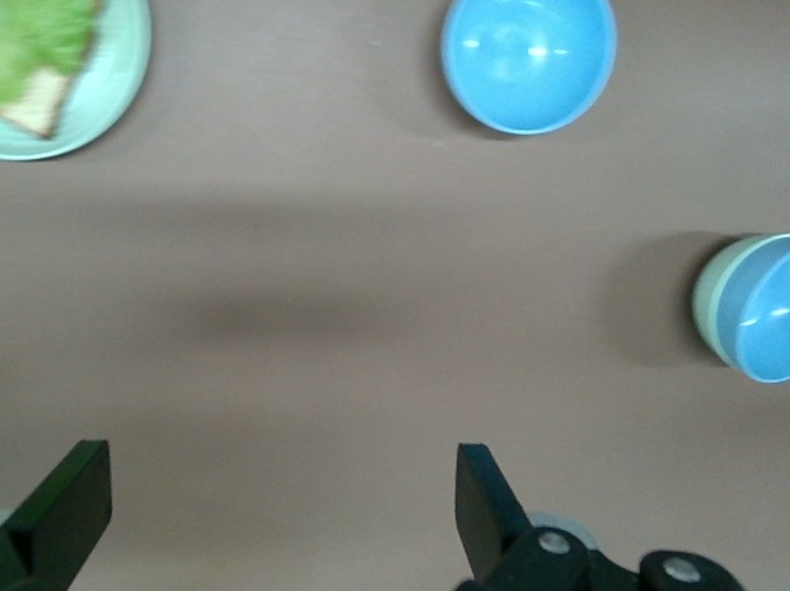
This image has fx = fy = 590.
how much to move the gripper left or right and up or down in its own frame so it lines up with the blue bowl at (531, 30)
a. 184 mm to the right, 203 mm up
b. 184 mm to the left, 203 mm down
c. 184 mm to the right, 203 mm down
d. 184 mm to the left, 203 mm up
a.
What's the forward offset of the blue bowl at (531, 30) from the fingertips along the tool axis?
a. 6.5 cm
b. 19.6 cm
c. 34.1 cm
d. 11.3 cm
c.
